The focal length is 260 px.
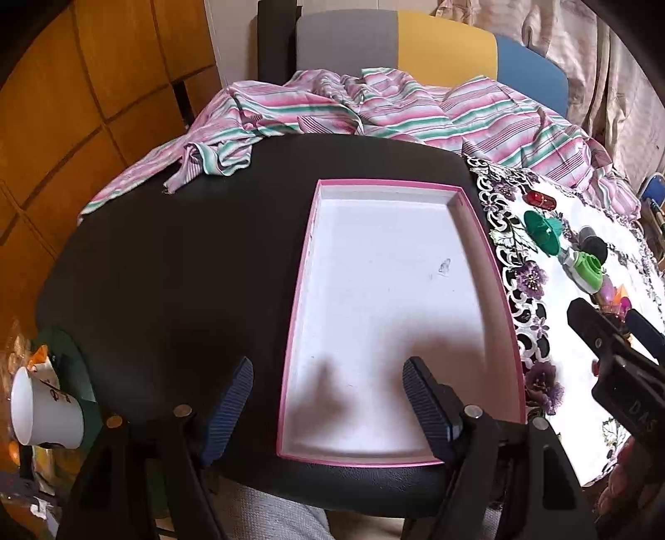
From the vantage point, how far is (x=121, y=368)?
0.216 m

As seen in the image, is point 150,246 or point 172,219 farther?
point 172,219

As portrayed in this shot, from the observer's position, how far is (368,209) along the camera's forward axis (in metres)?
0.306

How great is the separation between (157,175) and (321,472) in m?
0.620

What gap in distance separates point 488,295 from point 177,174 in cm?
52.3

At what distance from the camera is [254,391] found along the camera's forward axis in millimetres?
204

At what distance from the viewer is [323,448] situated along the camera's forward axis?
171mm

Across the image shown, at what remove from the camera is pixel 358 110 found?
548 millimetres

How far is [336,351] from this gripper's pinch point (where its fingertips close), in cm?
8.5

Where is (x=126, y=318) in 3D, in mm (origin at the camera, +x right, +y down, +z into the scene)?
(-256, 36, 251)

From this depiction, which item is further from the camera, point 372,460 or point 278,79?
point 278,79

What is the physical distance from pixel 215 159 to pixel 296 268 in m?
0.292

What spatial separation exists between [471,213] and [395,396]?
0.728ft

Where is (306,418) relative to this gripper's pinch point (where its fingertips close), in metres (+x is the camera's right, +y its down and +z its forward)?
(-0.016, 0.067, 0.053)

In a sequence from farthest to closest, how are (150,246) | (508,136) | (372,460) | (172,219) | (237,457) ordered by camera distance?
(508,136)
(172,219)
(150,246)
(237,457)
(372,460)

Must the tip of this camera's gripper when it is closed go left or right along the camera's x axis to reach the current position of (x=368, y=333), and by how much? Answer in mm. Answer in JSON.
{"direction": "right", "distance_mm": 37}

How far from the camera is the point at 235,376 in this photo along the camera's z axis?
8.8 cm

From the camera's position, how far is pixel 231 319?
243 millimetres

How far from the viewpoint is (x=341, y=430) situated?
178 millimetres

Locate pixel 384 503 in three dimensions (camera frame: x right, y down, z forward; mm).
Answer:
(45, 167, 145)

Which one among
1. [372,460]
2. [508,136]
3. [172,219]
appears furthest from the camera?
[508,136]

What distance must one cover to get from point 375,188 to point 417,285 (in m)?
0.139

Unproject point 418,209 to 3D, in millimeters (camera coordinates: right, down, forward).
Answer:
(117, -104, 302)

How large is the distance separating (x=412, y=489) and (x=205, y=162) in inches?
20.91

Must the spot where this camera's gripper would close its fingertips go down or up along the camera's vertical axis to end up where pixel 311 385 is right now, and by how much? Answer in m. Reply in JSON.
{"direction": "down", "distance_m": 0.043}

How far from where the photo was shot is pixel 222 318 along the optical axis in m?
0.244

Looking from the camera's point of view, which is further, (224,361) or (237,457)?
(224,361)
